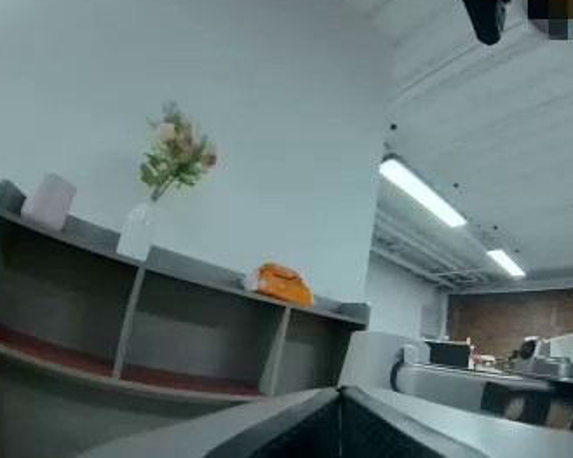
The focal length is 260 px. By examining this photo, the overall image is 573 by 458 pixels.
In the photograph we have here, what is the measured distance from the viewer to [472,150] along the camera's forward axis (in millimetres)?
1945

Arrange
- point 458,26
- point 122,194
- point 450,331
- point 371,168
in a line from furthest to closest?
point 450,331 → point 458,26 → point 371,168 → point 122,194

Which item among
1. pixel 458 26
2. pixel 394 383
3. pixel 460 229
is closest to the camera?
pixel 394 383

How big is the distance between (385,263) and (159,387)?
392.4 cm

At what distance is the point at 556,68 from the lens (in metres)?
1.03

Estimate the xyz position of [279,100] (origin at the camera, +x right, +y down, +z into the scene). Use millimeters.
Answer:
(-35, -454, 898)

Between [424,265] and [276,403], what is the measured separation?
4.47 m

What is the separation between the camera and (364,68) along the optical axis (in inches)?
47.94

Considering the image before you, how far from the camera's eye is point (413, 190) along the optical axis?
6.614 ft

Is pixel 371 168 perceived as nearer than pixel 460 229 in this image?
Yes

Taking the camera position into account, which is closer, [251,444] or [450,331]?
[251,444]

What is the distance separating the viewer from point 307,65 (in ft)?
3.31

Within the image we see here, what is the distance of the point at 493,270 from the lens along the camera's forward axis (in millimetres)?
3521

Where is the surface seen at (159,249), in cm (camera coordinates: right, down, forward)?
(-30.1, 4.5, 61.3)

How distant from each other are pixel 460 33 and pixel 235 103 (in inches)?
60.24

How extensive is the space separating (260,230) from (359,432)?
2.240 feet

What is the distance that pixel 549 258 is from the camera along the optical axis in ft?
8.89

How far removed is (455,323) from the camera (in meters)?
3.98

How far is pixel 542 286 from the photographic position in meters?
2.94

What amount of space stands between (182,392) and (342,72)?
51.52 inches

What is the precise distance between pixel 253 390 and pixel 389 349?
19.44 inches

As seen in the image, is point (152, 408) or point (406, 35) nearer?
point (152, 408)

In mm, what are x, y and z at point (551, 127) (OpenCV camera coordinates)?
(2005, -871, 1366)
